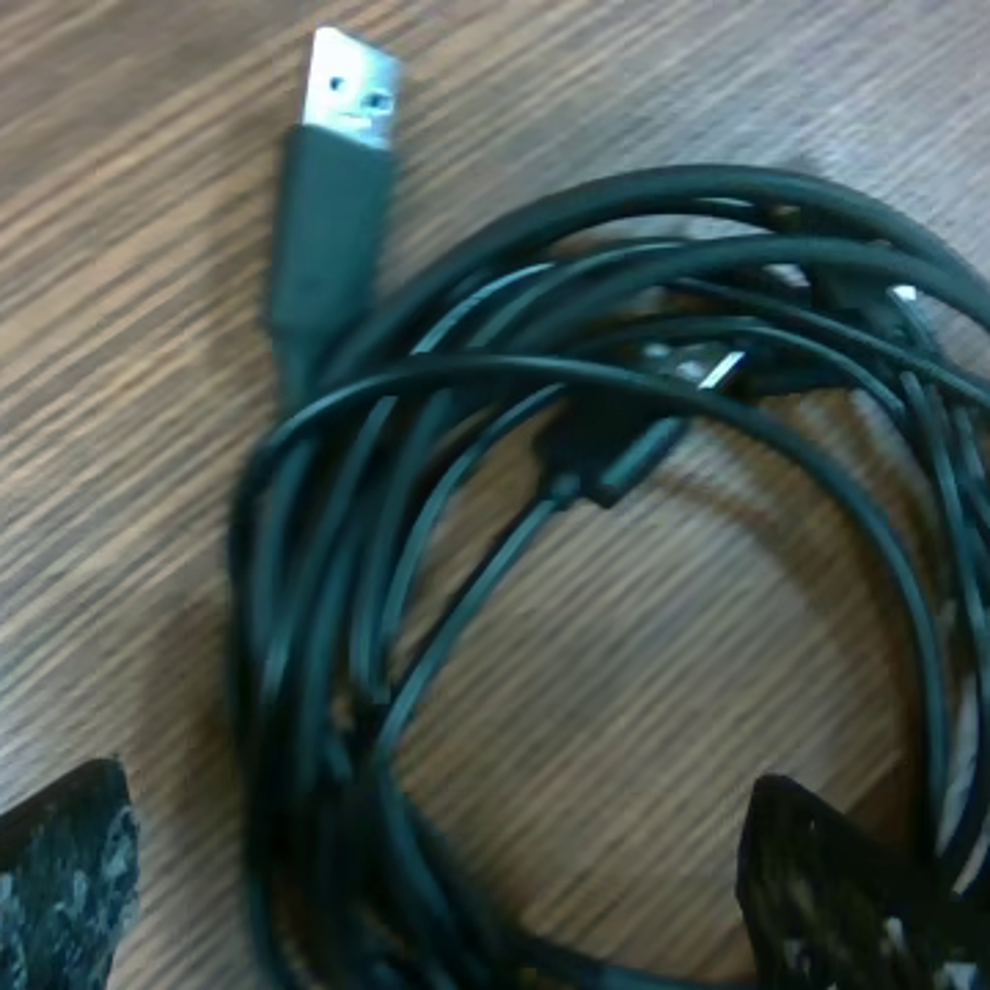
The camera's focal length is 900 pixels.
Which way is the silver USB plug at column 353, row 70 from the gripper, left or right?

Pretty sure it's left.

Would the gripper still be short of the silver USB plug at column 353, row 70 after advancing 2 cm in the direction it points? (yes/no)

yes

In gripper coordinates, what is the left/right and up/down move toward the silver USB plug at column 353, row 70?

Go 1.2 cm to the left and 7.1 cm up.

